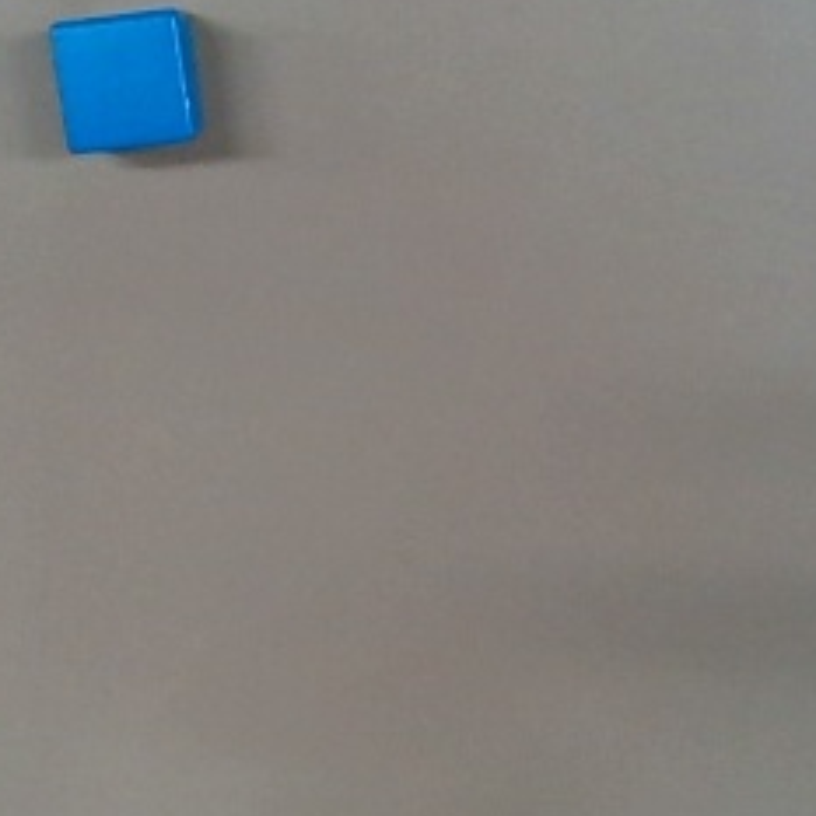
To fit around the blue block at pixel (127, 75), the fingers should spread 52 millimeters.
